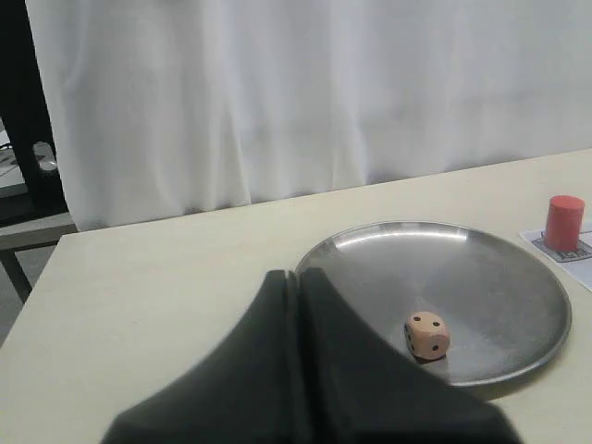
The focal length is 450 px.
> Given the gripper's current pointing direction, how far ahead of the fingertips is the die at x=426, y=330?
About 20.6 centimeters
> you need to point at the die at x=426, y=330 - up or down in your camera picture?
Down
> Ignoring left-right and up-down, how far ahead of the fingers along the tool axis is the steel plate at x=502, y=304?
About 26.6 centimeters
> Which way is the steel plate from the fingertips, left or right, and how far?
19.2 centimeters right
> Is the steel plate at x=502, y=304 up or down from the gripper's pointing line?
Down
